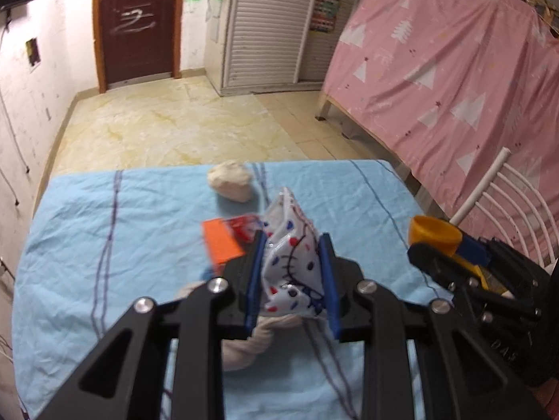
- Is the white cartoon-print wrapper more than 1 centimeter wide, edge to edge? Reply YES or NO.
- YES
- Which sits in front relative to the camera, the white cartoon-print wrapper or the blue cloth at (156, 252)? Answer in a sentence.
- Between the white cartoon-print wrapper and the blue cloth at (156, 252), the lens is nearest to the white cartoon-print wrapper.
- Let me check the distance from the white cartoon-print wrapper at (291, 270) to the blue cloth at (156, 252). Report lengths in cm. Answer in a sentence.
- A string stretched from the white cartoon-print wrapper at (291, 270) to the blue cloth at (156, 252) would measure 19.9 centimeters.
